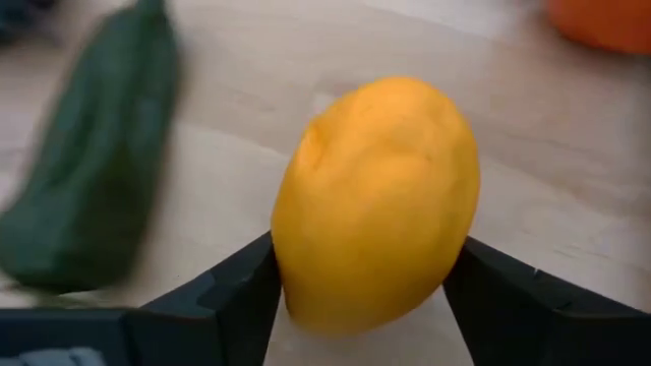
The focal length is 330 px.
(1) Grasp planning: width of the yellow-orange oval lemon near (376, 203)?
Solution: 4.8cm.
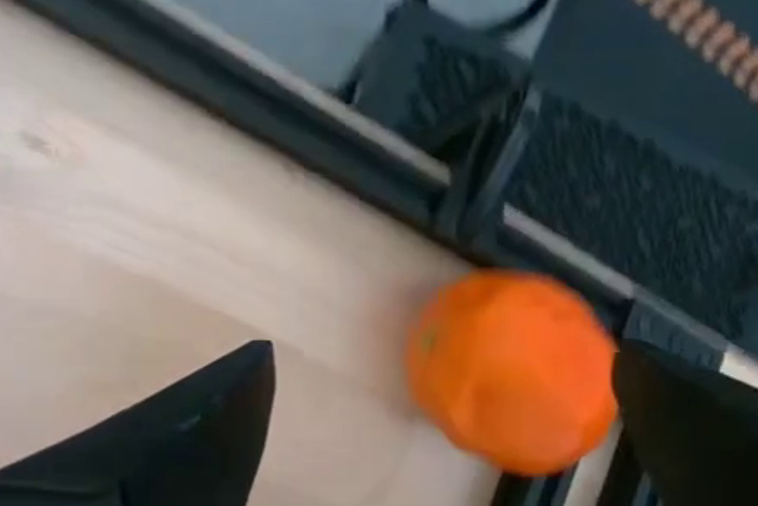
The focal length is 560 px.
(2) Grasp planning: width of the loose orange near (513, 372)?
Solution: 7.7cm.
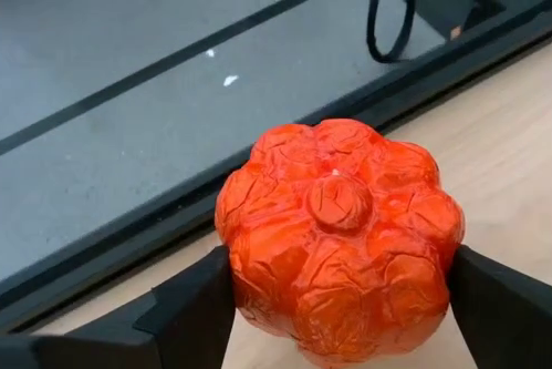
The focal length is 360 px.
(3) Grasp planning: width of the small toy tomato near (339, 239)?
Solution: 6.2cm.
